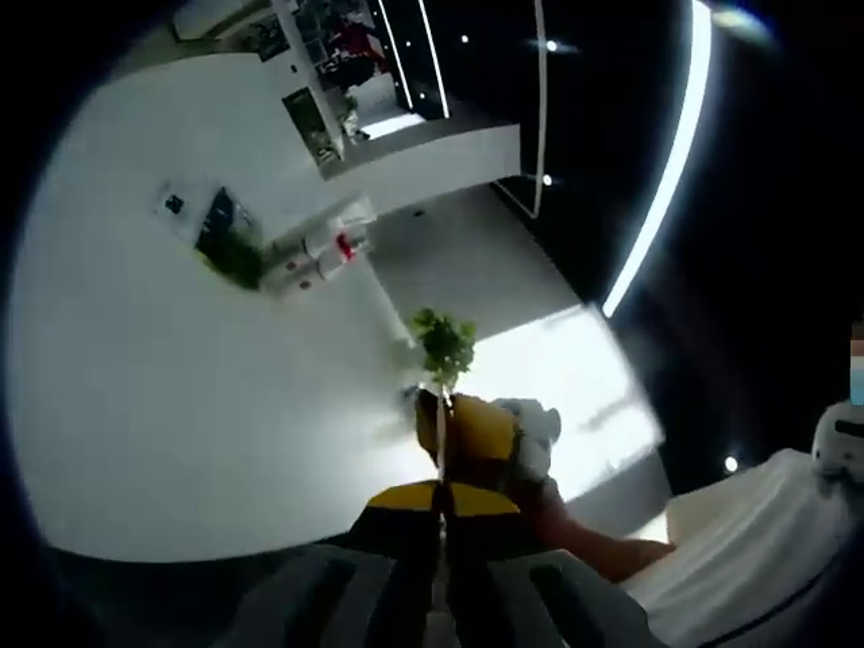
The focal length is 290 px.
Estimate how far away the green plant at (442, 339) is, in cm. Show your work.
Actual span ≈ 27.1 cm
Edges: (431, 373), (450, 316)
Apparent span = √((450 − 431)² + (373 − 316)²) = 60 px
Depth = focal length × actual span ÷ apparent span = 290 × 27.1 ÷ 60 = 131.0 cm
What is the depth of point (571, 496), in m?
2.15
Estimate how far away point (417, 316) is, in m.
1.32
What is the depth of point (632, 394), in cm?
240.5
